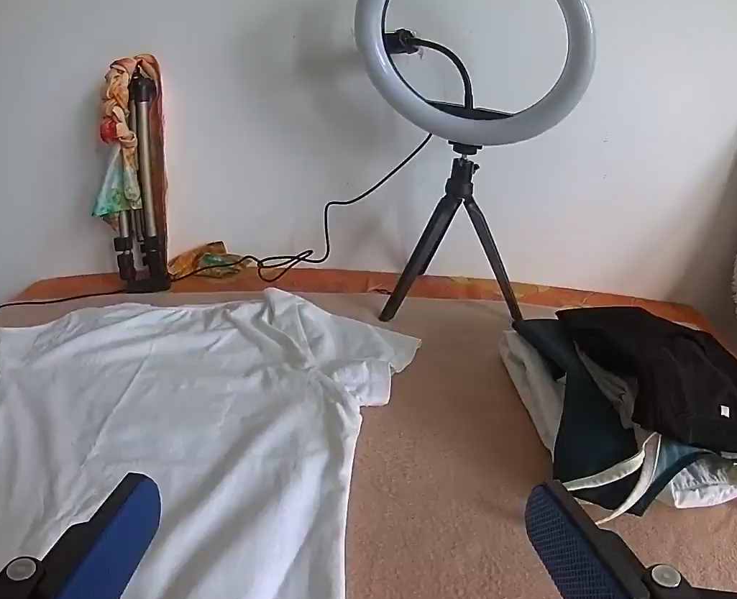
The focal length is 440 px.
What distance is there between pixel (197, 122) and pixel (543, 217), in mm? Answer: 520 millimeters
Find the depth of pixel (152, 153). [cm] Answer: 54.0 centimeters
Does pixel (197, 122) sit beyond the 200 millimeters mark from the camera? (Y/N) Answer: Y
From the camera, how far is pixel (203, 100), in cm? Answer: 55.1 centimeters
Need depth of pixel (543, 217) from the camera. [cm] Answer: 61.8 centimeters
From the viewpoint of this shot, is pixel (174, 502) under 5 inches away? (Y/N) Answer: N
